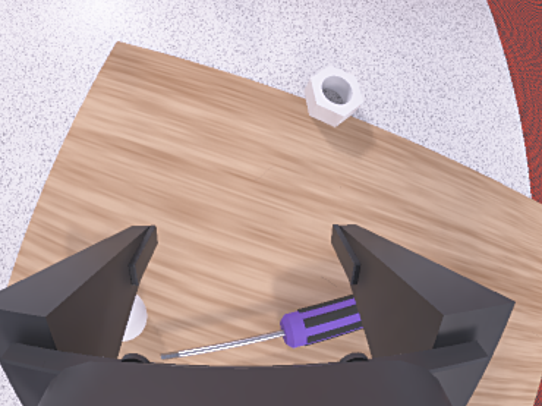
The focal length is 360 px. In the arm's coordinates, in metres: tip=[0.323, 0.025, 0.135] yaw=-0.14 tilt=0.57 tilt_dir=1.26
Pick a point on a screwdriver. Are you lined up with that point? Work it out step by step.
Screwdriver: at (298, 327)
Where the gripper would land: (230, 248)
Gap right in the image ≈ 0.033 m
Gap up in the image ≈ -0.043 m
Image right, in the arm's axes = (cos(yaw), sin(yaw)) = (cos(-0.14), sin(-0.14)) = (0.990, -0.140)
Image up, in the arm's axes = (-sin(yaw), cos(yaw)) = (0.140, 0.990)
Move = gap right * image right + gap up * image up = 0.033 * (0.990, -0.140) + (-0.043) * (0.140, 0.990) = (0.027, -0.047) m
Goal = tip + move = (0.323, 0.025) + (0.027, -0.047) = (0.350, -0.022) m
Distance to move = sqrt(0.027^2 + (-0.047)^2) = 0.054 m
Lined up (within 0.02 m)? 0.054 >= 0.02, so no
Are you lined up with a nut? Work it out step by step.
Nut: at (337, 85)
Where the gripper would land: (230, 248)
Gap right in the image ≈ 0.070 m
Gap up in the image ≈ 0.105 m
Image right, in the arm's axes = (cos(yaw), sin(yaw)) = (cos(-0.14), sin(-0.14)) = (0.990, -0.140)
Image up, in the arm's axes = (-sin(yaw), cos(yaw)) = (0.140, 0.990)
Move = gap right * image right + gap up * image up = 0.070 * (0.990, -0.140) + 0.105 * (0.140, 0.990) = (0.084, 0.094) m
Goal = tip + move = (0.323, 0.025) + (0.084, 0.094) = (0.407, 0.119) m
Distance to move = sqrt(0.084^2 + 0.094^2) = 0.126 m
Lined up (within 0.02 m)? 0.126 >= 0.02, so no
